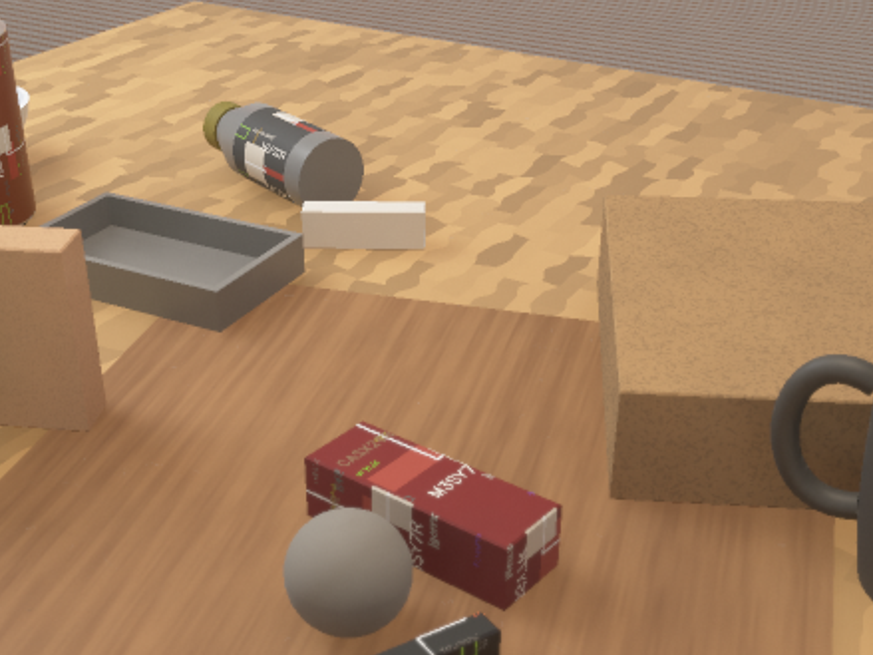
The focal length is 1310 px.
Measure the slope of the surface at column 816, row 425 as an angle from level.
90 degrees.

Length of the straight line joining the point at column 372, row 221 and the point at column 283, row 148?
0.078 m.

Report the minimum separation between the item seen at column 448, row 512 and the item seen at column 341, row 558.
0.016 m.

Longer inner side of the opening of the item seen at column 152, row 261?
0.119 m.

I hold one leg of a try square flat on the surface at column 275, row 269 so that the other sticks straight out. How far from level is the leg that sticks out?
0 degrees.

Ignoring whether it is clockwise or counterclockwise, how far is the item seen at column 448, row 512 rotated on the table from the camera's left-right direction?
38 degrees.

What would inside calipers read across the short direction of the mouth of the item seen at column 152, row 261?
0.068 m.

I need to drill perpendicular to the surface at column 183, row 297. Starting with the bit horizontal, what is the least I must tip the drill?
0 degrees.

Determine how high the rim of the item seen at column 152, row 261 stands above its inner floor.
0.017 m.

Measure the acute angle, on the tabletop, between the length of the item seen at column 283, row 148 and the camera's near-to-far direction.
40 degrees.

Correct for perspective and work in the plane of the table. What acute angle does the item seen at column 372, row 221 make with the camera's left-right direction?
1 degree.

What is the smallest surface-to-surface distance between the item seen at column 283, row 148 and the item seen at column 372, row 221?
0.020 m.

